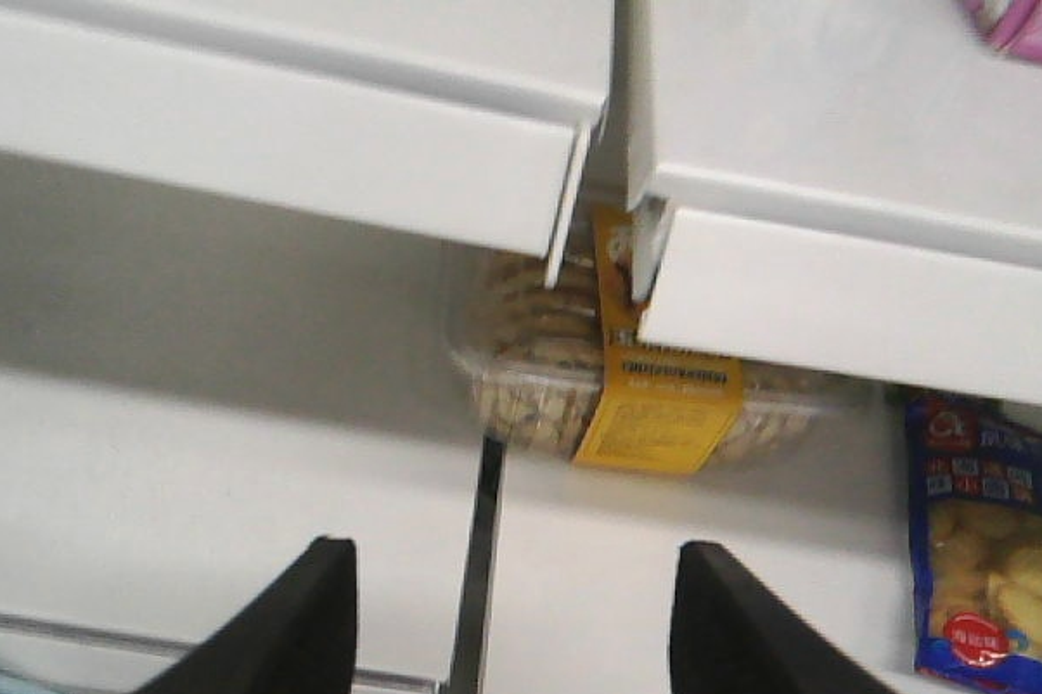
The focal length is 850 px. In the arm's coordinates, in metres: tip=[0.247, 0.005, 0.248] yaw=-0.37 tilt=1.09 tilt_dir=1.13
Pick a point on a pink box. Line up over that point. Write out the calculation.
Pink box: pixel (1034, 30)
Where the gripper would land: below the image
Gap right in the image ≈ 0.136 m
Gap up in the image ≈ 0.170 m
Image right, in the arm's axes = (cos(yaw), sin(yaw)) = (cos(-0.37), sin(-0.37)) = (0.932, -0.362)
Image up, in the arm's axes = (-sin(yaw), cos(yaw)) = (0.362, 0.932)
Move = gap right × image right + gap up × image up = 0.136 × (0.932, -0.362) + 0.170 × (0.362, 0.932) = (0.188, 0.109) m
Target = tip + move = (0.247, 0.005) + (0.188, 0.109) = (0.435, 0.114) m
Distance to move = √(0.188² + 0.109²) = 0.217 m
Lined up before the move (within 0.02 m)? 0.217 ≥ 0.02, so no
